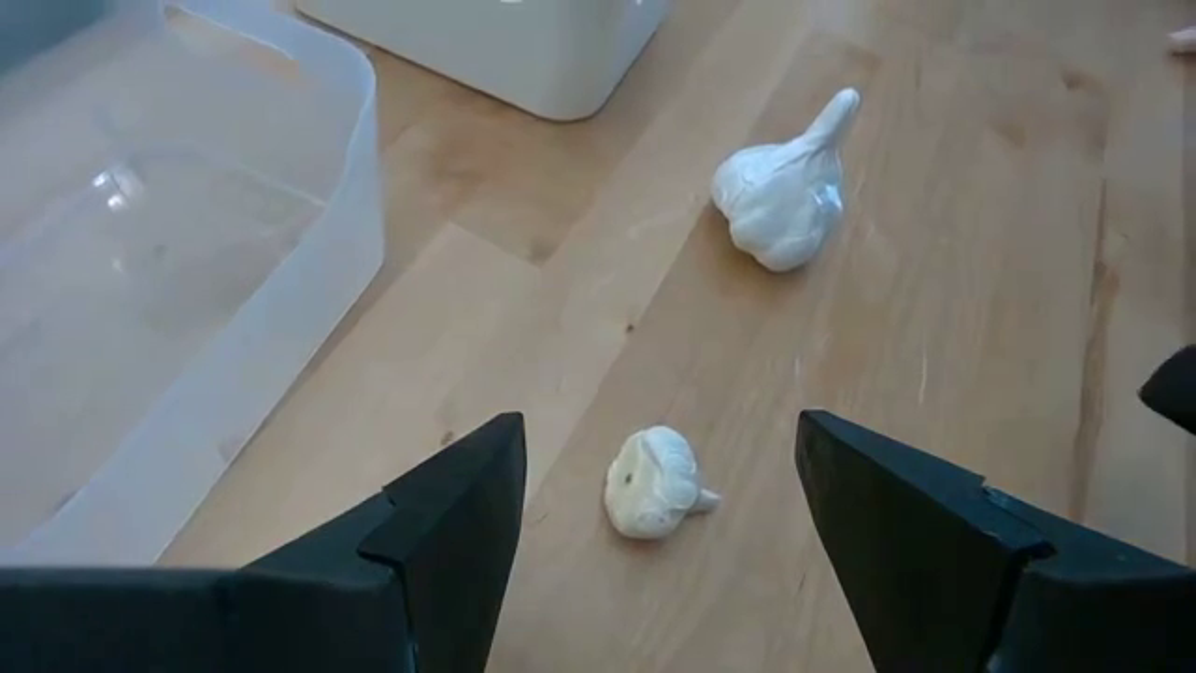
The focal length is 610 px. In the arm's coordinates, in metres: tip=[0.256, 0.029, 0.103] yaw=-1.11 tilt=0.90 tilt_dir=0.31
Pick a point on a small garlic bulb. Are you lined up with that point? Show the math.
Small garlic bulb: pixel (653, 481)
Where the gripper would land, going straight down: (575, 566)
Gap right in the image: about 0.021 m
Gap up in the image: about 0.022 m
Image right, in the arm's axes = (cos(yaw), sin(yaw)) = (cos(-1.11), sin(-1.11)) = (0.445, -0.896)
Image up, in the arm's axes = (-sin(yaw), cos(yaw)) = (0.896, 0.445)
Move = gap right * image right + gap up * image up = 0.021 * (0.445, -0.896) + 0.022 * (0.896, 0.445) = (0.029, -0.009) m
New position = tip + move = (0.256, 0.029) + (0.029, -0.009) = (0.285, 0.020) m
Length of the move = sqrt(0.029^2 + (-0.009)^2) = 0.030 m
Lined up (within 0.02 m)? 0.030 >= 0.02, so no
